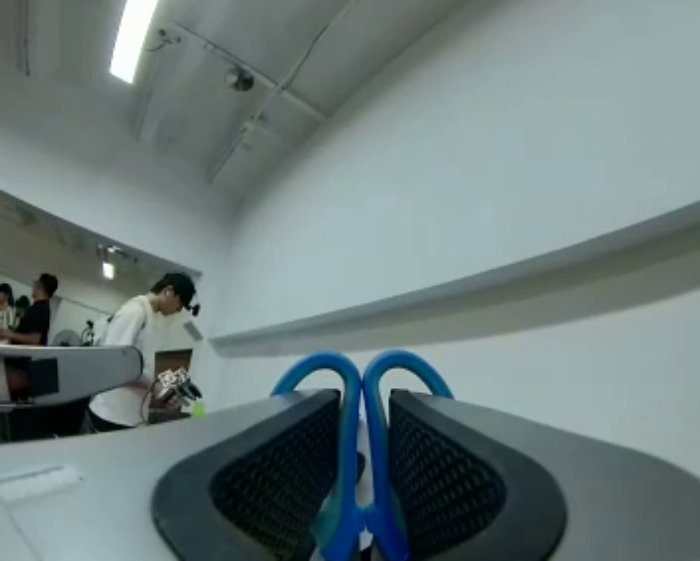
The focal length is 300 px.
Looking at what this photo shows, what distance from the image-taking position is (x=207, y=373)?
248.3 cm

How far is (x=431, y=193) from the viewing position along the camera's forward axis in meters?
0.997

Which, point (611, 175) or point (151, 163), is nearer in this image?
point (611, 175)

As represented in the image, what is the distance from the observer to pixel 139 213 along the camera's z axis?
2.365m

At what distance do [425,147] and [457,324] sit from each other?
688mm

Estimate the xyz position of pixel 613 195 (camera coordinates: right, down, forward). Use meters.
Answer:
(0.609, -0.185, 0.529)

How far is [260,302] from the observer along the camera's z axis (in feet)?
5.997

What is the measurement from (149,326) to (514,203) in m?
1.549

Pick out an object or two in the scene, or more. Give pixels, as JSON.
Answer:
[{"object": "blue handles", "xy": [361, 433]}]

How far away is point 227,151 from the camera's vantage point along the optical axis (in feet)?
8.205

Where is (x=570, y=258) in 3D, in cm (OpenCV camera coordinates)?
(56.3, -4.6, 65.5)

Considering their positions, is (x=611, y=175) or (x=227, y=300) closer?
(x=611, y=175)

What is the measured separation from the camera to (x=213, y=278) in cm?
272.2

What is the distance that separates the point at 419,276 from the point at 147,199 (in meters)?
2.661

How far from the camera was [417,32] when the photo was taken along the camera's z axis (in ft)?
4.458

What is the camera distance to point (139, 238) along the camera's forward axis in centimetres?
234.2

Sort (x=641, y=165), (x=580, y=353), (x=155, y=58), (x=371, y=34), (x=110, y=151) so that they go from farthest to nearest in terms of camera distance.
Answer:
(x=110, y=151) > (x=155, y=58) > (x=371, y=34) > (x=580, y=353) > (x=641, y=165)

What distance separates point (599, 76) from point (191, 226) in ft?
10.042
